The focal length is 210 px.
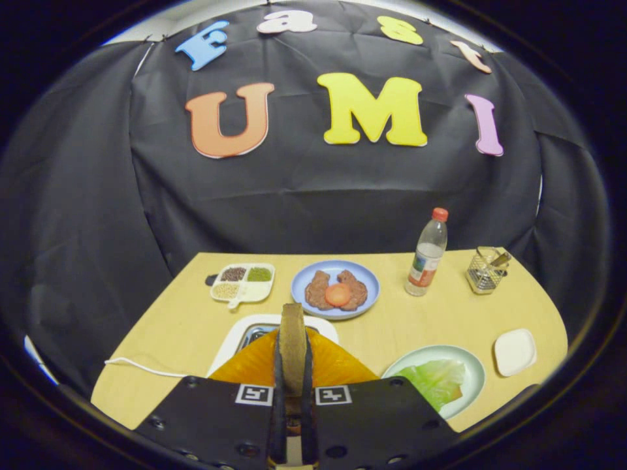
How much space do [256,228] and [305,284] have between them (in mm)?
336

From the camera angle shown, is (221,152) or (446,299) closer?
(446,299)

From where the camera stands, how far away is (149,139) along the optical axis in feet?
1.672

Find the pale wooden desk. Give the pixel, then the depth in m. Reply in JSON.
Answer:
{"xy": [396, 323], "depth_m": 0.385}

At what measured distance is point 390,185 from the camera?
2.211 ft

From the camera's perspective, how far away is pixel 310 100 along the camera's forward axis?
0.557 metres

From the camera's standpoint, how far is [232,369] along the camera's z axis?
0.077m

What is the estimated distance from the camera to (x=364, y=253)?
0.788 metres

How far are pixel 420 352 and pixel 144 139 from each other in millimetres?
1064

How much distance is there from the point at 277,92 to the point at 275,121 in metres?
0.134

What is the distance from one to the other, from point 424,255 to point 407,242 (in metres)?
0.375

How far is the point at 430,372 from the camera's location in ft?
0.779

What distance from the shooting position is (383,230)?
2.448 ft

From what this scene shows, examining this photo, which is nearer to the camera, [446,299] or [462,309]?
[462,309]

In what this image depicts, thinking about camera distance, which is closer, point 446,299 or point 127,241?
point 446,299

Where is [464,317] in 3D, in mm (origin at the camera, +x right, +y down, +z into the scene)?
(362, 218, 360)

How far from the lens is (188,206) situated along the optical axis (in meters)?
0.668

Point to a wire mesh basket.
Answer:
(486, 269)

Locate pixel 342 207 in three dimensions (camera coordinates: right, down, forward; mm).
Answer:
(100, -106, 713)
